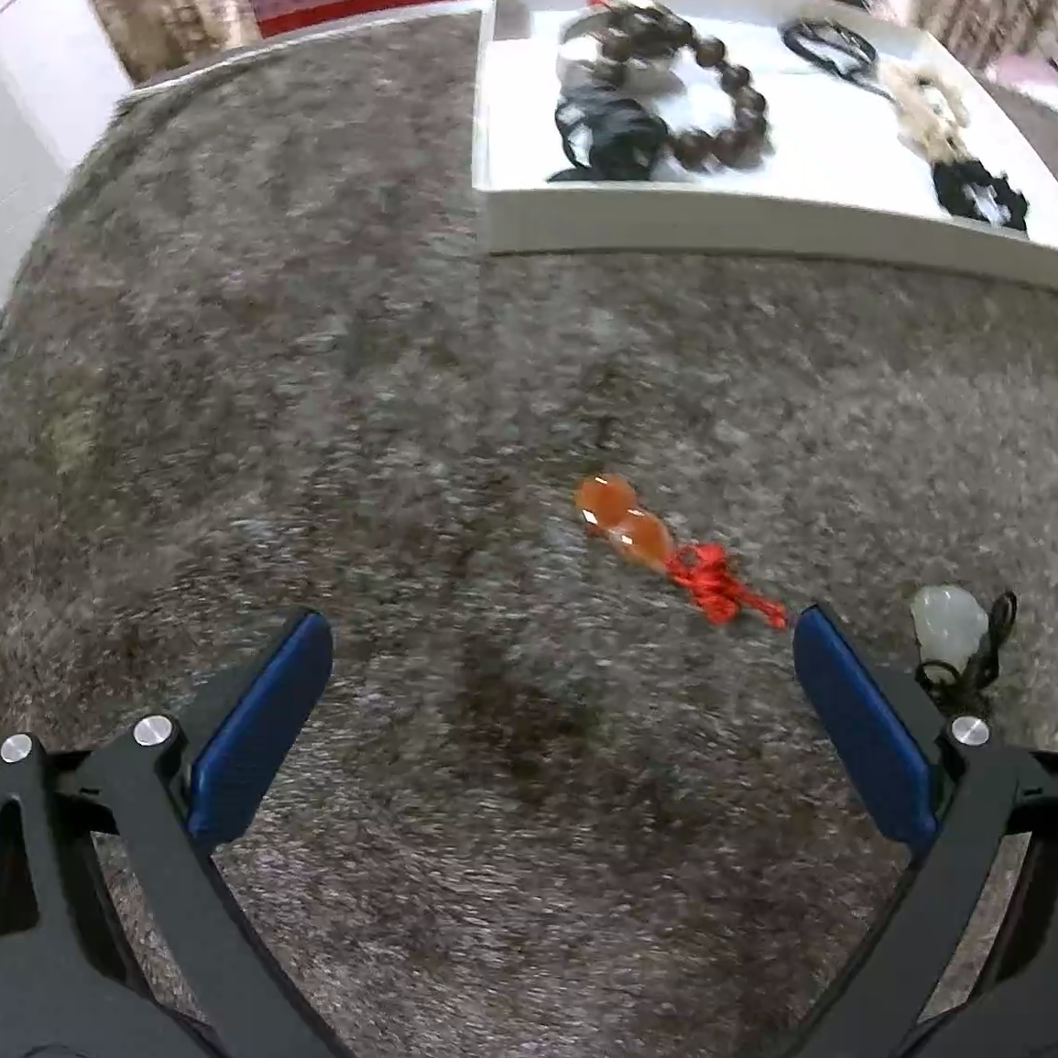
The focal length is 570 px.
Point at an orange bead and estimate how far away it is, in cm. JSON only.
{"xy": [603, 501], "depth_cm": 17.0}
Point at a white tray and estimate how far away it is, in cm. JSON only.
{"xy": [796, 212], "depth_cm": 18.7}
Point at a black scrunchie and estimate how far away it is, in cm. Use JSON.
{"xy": [628, 137], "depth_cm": 18.2}
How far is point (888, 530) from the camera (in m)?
0.168
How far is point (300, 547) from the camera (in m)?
0.164
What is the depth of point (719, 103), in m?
0.254
